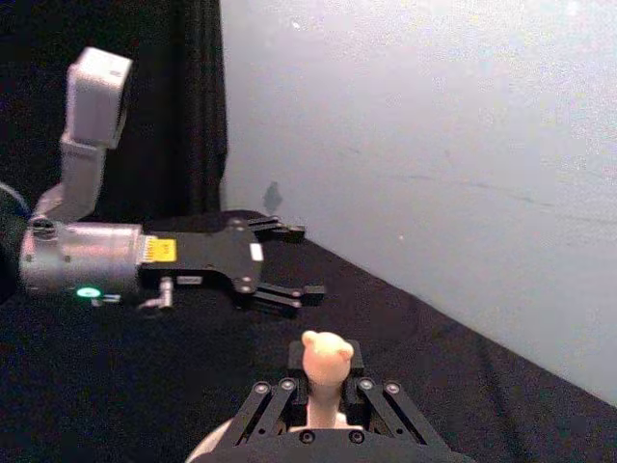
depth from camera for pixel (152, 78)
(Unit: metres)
0.819 metres

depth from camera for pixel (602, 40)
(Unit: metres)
0.340 metres

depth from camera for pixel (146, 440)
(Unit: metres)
0.296 metres

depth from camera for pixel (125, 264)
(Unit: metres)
0.280 metres

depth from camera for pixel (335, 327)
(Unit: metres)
0.462 metres

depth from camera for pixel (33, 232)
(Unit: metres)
0.251 metres

